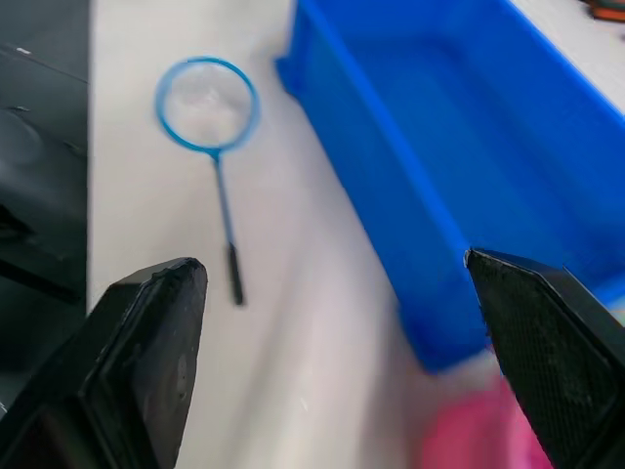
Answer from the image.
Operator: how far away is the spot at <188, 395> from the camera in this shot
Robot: 8.1 centimetres.
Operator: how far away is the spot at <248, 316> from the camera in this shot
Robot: 23.9 centimetres.
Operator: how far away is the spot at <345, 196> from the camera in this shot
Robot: 29.6 centimetres.
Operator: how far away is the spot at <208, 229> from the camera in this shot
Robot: 25.8 centimetres.
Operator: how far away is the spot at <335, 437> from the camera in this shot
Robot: 21.7 centimetres.
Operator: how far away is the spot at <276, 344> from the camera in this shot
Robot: 23.5 centimetres.
